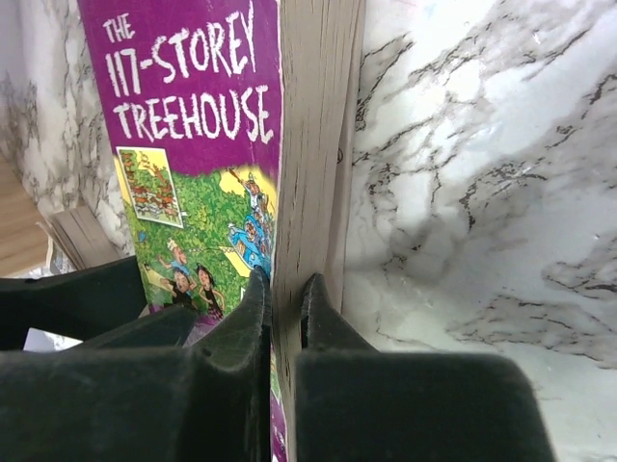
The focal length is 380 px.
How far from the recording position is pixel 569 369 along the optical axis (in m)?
0.116

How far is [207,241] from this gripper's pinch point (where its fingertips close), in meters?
0.045

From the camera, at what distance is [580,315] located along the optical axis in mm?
108

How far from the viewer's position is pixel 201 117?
135 mm

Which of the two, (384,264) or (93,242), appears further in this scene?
(93,242)

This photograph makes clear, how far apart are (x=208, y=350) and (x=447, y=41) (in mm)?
100

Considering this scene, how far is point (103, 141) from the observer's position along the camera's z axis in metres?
0.254

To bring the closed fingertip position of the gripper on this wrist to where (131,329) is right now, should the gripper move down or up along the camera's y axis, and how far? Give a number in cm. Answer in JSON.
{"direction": "down", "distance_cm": 2.5}

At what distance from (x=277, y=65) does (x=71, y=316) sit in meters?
0.212

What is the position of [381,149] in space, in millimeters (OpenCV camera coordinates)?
(24, -29, 129)

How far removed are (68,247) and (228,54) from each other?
0.255 metres

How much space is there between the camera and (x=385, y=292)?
150 mm

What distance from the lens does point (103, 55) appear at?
0.524 feet

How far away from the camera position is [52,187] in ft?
1.163

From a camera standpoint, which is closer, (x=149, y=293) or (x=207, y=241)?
(x=207, y=241)

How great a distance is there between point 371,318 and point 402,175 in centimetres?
6.5

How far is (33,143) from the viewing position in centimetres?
34.5

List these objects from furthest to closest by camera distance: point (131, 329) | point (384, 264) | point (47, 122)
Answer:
1. point (47, 122)
2. point (131, 329)
3. point (384, 264)

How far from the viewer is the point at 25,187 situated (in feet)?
1.353

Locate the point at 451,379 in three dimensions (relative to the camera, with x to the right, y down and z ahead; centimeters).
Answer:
(1.2, 1.2, 3.2)

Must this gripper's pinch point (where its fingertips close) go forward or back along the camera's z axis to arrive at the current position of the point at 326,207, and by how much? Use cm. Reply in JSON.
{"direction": "back", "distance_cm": 2.4}

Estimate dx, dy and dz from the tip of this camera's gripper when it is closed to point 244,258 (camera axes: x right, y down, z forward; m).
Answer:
(-0.021, -0.010, 0.002)

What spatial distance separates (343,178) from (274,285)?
45 millimetres

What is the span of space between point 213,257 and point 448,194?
0.333 ft

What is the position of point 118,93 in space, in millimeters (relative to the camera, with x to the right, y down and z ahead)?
(-85, -62, 165)

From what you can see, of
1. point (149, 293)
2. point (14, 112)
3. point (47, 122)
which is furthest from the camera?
point (14, 112)
